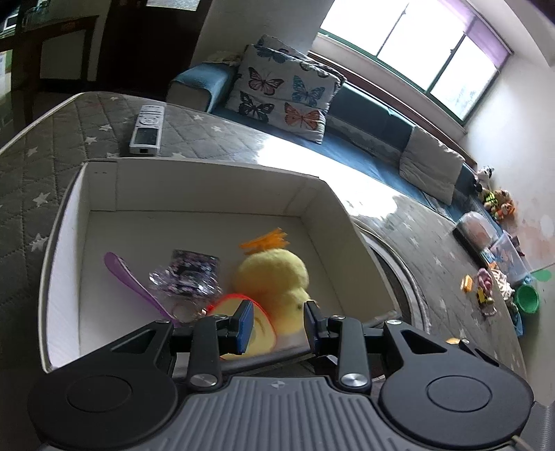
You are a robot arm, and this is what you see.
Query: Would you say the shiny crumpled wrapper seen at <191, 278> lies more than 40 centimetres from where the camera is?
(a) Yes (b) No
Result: (b) No
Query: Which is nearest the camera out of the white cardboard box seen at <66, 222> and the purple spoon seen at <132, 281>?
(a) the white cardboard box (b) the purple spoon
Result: (a) the white cardboard box
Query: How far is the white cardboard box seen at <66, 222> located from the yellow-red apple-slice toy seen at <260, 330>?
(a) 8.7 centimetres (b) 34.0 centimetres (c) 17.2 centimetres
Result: (c) 17.2 centimetres
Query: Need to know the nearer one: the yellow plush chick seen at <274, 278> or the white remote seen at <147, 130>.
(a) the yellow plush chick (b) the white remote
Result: (a) the yellow plush chick
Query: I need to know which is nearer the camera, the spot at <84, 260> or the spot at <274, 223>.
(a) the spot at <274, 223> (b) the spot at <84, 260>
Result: (b) the spot at <84, 260>
